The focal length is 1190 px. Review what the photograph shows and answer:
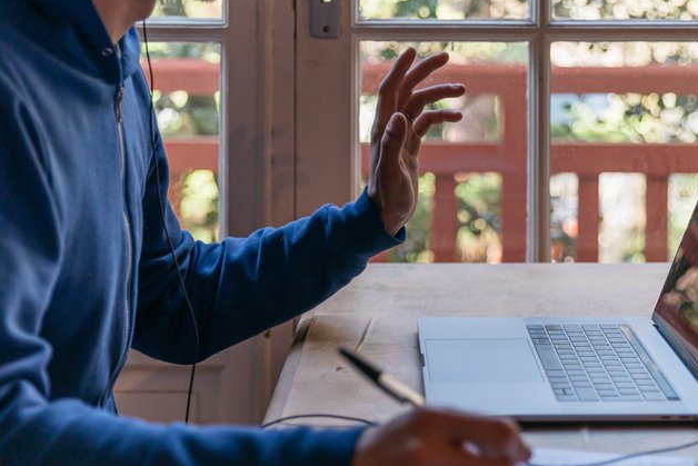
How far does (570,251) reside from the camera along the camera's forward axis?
2.01 metres

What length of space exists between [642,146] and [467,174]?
0.29 metres

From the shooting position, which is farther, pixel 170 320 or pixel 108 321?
pixel 170 320

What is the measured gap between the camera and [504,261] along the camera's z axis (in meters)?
2.02

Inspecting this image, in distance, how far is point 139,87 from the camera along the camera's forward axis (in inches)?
53.6

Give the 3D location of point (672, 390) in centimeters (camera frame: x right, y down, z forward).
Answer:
(30, 14, 108)

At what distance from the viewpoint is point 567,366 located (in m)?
1.16

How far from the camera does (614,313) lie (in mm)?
1444

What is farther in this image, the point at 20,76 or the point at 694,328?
the point at 694,328

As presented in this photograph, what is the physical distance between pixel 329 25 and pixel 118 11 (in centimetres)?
78

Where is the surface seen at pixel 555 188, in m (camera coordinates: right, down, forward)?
(0.34, -0.07, 1.99)

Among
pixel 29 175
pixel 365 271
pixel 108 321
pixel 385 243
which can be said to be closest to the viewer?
pixel 29 175

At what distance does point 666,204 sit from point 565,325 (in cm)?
73

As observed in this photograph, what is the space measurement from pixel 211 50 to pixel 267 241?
2.04ft

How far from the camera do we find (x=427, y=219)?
80.0 inches

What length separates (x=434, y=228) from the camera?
2.03m

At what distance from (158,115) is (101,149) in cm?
91

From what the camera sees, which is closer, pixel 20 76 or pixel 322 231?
pixel 20 76

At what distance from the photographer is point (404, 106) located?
1.45 meters

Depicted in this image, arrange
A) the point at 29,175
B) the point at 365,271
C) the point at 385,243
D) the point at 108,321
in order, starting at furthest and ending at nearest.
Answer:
the point at 365,271
the point at 385,243
the point at 108,321
the point at 29,175

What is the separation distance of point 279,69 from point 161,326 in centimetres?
65

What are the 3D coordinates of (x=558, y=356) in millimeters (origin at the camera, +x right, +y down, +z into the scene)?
(213, 125, 1205)

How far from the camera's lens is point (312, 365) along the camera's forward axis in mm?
1219
